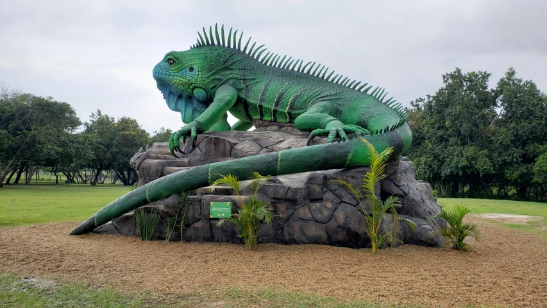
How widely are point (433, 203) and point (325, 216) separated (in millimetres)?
3593

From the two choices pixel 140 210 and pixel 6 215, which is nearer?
pixel 140 210

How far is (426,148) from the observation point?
2717 centimetres

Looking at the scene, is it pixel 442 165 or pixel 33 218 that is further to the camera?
pixel 442 165

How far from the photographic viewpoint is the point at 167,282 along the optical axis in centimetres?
468

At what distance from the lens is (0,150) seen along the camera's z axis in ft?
77.0

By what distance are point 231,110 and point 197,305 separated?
6051mm

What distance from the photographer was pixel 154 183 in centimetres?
723

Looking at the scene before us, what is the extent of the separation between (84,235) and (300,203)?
4306 mm

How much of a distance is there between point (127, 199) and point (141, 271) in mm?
2430

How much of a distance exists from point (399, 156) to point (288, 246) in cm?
298

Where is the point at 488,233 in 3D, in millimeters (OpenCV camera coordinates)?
(5024, 1862, 9203)

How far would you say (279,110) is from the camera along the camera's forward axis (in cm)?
894

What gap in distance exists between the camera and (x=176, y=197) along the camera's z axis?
708cm

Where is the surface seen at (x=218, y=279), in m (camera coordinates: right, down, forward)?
(-0.68, 1.54, 4.85)

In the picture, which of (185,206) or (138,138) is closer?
(185,206)

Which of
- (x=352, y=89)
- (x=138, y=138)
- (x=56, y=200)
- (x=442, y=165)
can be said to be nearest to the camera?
(x=352, y=89)

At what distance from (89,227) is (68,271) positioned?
2.70m

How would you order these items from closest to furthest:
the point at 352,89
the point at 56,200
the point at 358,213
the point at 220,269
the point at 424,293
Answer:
the point at 424,293 → the point at 220,269 → the point at 358,213 → the point at 352,89 → the point at 56,200

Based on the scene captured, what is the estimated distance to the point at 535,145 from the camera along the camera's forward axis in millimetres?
23047

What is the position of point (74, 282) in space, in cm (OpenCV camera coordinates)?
(-237, 153, 468)

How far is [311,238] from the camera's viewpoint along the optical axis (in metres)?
6.81

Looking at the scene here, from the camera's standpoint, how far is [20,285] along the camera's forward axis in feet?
15.0
